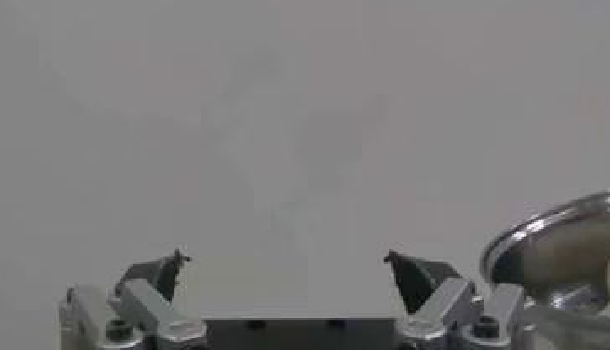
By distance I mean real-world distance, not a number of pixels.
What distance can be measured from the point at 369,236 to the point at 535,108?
0.786 feet

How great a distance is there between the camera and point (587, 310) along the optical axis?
470mm

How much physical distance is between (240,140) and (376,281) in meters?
0.23

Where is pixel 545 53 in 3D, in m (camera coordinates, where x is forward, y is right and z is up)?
(0.643, 0.271, 0.139)

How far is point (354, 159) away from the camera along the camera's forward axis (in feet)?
2.15

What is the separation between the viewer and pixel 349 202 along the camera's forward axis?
26.10 inches

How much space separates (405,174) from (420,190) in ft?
0.09

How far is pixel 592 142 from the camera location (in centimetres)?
66.4

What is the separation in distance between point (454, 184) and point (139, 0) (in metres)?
0.42

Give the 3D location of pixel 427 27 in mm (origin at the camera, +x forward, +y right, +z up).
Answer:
(633, 137, 168)

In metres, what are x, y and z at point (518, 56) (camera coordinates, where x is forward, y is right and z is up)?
(0.643, 0.241, 0.136)

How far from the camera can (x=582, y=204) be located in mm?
495

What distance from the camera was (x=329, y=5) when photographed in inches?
24.54

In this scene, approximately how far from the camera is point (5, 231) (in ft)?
2.10

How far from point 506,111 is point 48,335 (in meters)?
0.61

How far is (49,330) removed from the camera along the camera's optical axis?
0.66m

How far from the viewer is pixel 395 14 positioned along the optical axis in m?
0.63

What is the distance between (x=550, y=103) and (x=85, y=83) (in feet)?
1.76
